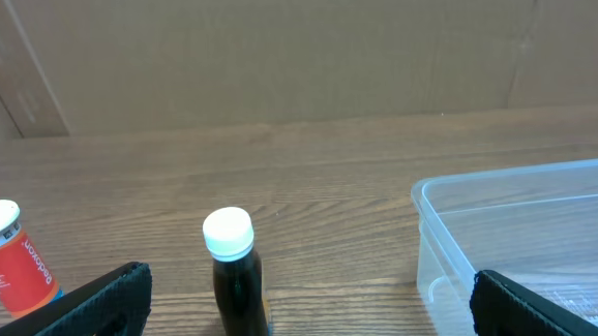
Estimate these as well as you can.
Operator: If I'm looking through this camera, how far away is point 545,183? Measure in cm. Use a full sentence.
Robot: Point 545,183 lies at roughly 25.8 centimetres from the camera.
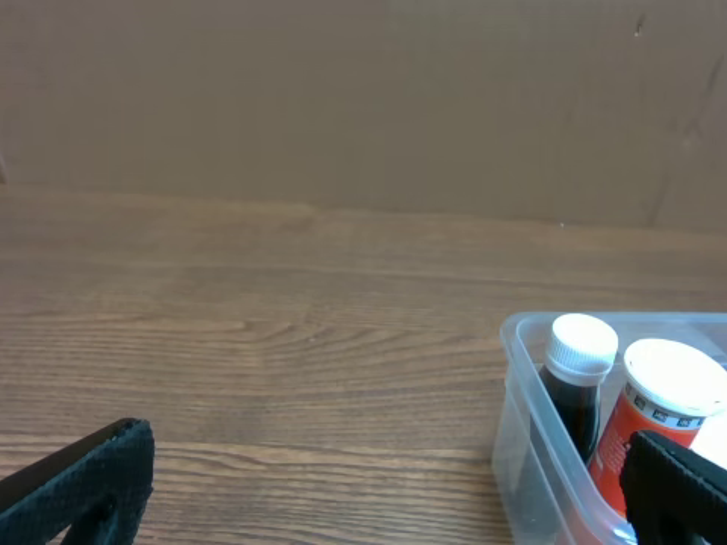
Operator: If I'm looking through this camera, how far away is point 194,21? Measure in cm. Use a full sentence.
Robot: Point 194,21 lies at roughly 51.2 centimetres from the camera.
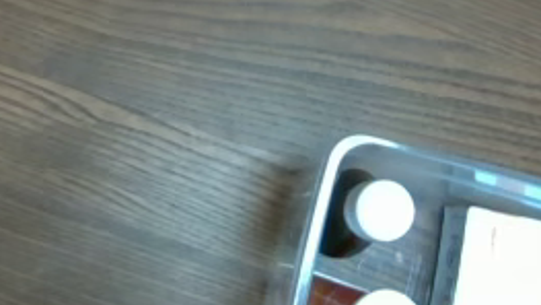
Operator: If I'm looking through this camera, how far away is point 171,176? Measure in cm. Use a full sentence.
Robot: Point 171,176 lies at roughly 42.4 centimetres from the camera.
